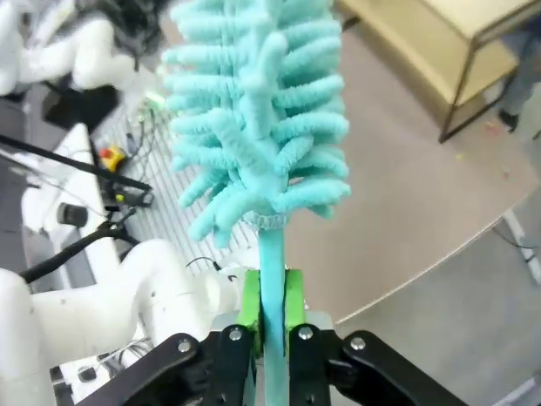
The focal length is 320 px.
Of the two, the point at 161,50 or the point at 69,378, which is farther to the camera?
the point at 161,50

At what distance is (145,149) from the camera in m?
1.10

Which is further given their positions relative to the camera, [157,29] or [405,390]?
[157,29]

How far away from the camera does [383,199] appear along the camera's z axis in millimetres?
639

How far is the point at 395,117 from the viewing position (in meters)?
0.66

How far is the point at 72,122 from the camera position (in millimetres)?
2146

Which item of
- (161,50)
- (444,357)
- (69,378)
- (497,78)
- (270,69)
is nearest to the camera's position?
(270,69)

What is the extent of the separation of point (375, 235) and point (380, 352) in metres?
0.58

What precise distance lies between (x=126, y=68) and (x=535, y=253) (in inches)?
75.54

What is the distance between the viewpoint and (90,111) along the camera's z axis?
7.062ft

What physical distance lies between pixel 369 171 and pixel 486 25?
41.8cm

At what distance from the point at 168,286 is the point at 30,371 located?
11.15 inches

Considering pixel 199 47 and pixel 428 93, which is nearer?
pixel 199 47

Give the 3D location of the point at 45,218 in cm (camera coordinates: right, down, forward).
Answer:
(-98.8, 6.3, 113.7)

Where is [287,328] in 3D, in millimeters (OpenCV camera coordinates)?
(6, 45, 106)

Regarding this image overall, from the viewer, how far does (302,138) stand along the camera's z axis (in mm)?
104

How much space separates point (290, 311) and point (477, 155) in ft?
2.15

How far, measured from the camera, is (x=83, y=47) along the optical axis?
2.506 feet

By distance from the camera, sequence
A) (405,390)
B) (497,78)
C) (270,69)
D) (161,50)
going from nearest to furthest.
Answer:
1. (405,390)
2. (270,69)
3. (497,78)
4. (161,50)

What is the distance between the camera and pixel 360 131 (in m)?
0.68

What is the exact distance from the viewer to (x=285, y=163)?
0.10m

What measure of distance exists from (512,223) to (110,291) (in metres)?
1.63

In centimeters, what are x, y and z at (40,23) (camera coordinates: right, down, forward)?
(-196.1, -154.3, 184.7)
